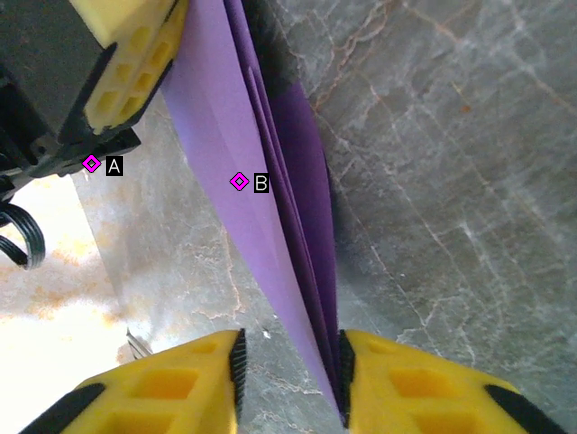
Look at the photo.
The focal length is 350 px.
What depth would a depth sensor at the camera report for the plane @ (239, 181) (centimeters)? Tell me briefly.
Around 12.2 cm.
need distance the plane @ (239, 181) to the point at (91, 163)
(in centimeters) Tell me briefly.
~7.9 cm
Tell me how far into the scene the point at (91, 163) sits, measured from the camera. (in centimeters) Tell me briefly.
I'd say 15.5 cm.
